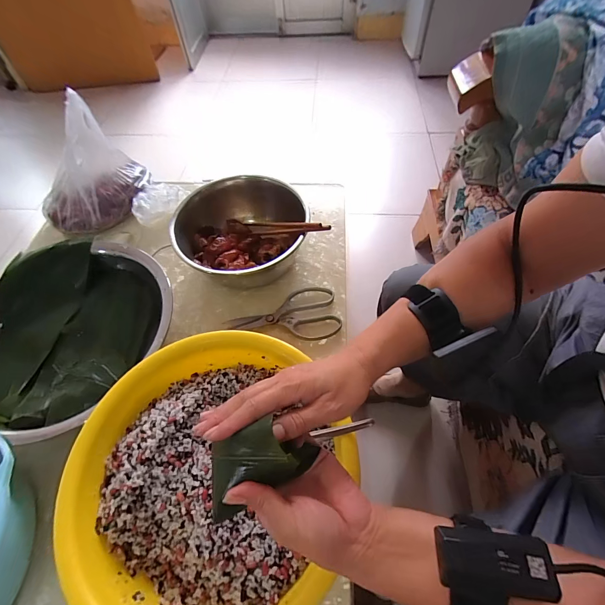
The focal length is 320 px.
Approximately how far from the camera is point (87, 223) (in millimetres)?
690

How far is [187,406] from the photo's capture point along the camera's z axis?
15.34 inches

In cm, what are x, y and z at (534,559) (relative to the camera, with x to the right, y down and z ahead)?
(14.9, 16.5, 20.4)

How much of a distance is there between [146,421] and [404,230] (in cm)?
125.9

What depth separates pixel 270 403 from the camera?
26.6cm

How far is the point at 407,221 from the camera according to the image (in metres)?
1.349

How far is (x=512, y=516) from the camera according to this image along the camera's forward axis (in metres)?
0.430

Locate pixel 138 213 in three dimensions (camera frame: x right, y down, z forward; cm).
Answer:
(-35.6, -19.4, 68.9)

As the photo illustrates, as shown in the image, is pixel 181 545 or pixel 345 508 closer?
pixel 345 508

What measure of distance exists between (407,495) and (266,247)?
72.4 cm

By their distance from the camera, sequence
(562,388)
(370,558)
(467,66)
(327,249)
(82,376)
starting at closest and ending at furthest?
(370,558)
(562,388)
(82,376)
(327,249)
(467,66)

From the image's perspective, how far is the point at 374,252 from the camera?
4.659ft

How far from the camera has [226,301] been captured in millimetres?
606

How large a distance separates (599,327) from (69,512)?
2.077ft

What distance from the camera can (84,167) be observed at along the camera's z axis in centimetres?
68.2

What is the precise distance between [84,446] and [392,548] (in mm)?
346

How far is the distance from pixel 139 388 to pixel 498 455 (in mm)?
649

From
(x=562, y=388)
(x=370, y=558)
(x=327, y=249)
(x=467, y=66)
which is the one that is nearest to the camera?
(x=370, y=558)

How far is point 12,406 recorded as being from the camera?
1.482ft

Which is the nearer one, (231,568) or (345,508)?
(345,508)

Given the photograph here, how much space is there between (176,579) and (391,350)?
0.336 metres

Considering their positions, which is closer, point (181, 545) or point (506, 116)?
point (181, 545)

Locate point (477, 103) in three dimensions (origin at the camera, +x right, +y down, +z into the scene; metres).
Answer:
(0.427, -0.486, 0.773)
